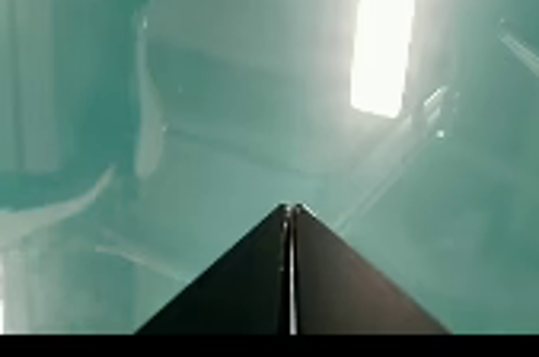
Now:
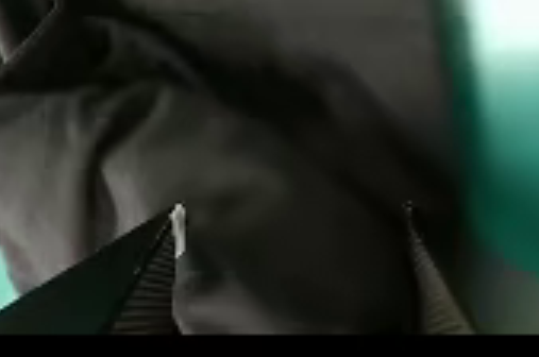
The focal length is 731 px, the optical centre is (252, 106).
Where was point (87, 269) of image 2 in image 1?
on the gripper
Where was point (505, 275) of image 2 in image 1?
on the gripper
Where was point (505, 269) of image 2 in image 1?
on the gripper
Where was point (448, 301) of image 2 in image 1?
on the gripper
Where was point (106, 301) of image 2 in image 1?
on the gripper
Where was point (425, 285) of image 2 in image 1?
on the gripper
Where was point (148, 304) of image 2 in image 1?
on the gripper
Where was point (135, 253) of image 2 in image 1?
on the gripper
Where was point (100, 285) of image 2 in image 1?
on the gripper
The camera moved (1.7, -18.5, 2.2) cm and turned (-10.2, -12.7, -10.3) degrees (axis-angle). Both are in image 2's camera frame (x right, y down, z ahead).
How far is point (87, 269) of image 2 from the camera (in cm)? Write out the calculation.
In image 1: it moves with the camera, so can't triangulate
Estimated depth ≈ 15.3 cm
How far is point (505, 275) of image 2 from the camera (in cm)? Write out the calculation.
In image 1: it moves with the camera, so can't triangulate
Estimated depth ≈ 14.9 cm
